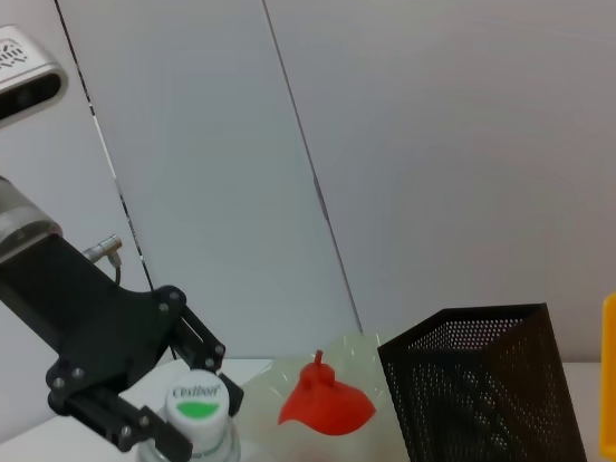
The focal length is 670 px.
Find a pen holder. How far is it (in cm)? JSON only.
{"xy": [478, 386], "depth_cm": 35.3}
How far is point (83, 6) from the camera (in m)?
0.951
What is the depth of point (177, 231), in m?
0.951
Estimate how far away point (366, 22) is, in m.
0.629
